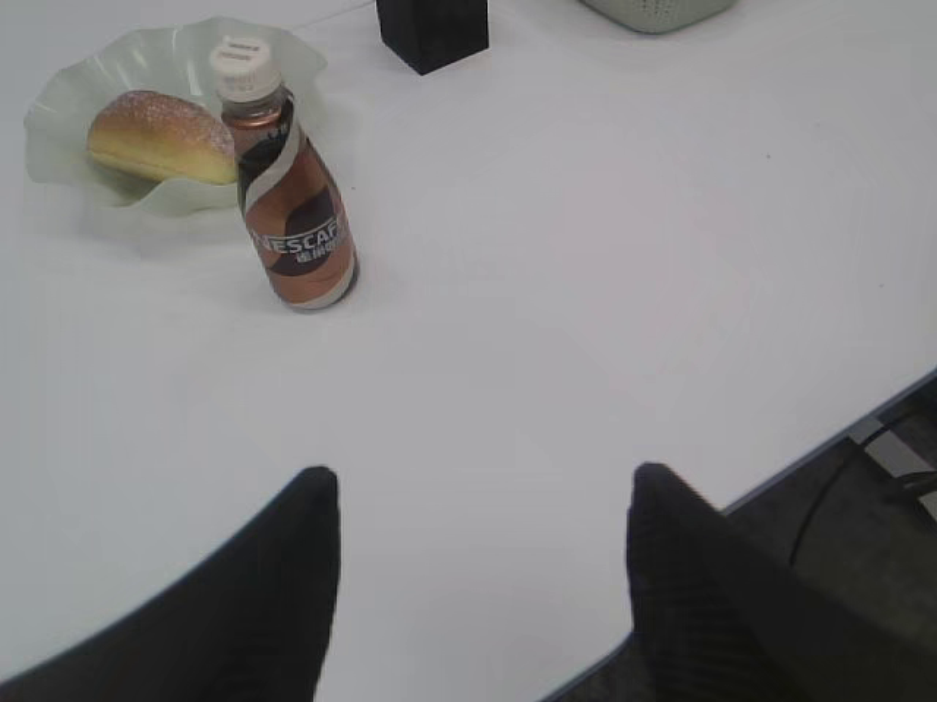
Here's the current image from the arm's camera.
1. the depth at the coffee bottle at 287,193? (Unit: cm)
39.3 cm.
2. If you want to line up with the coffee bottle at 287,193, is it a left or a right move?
Left.
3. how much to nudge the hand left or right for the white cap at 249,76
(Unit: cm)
Left: 10.8 cm.
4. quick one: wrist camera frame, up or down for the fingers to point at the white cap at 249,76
Up.
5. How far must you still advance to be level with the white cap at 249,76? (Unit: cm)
26.3 cm.
